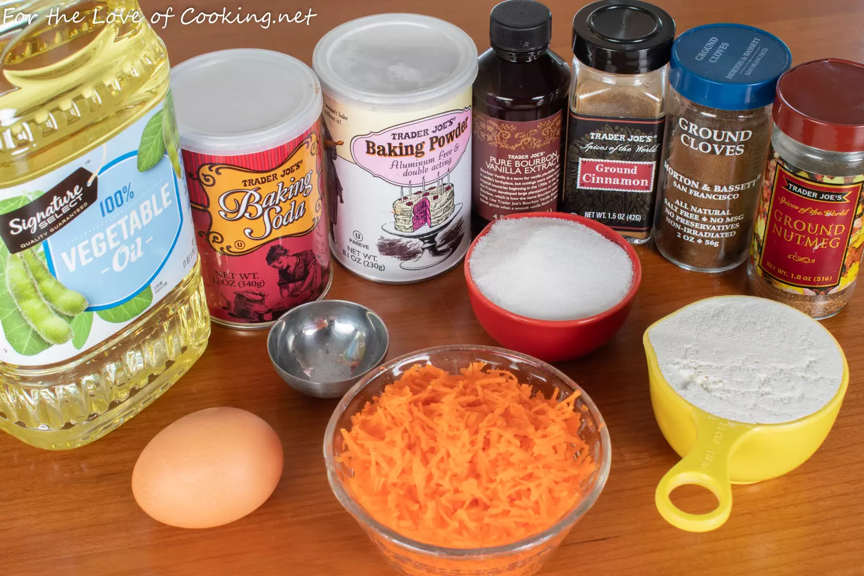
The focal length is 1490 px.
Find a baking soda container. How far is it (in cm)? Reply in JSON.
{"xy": [254, 181], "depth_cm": 66.7}
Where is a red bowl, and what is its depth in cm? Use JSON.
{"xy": [553, 330], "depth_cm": 67.3}
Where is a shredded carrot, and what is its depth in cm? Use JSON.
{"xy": [466, 457], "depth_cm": 60.7}
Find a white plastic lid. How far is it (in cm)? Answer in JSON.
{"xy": [395, 60], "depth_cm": 70.7}
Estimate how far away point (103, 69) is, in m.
0.60
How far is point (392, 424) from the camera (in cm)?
62.8
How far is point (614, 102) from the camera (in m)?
0.72
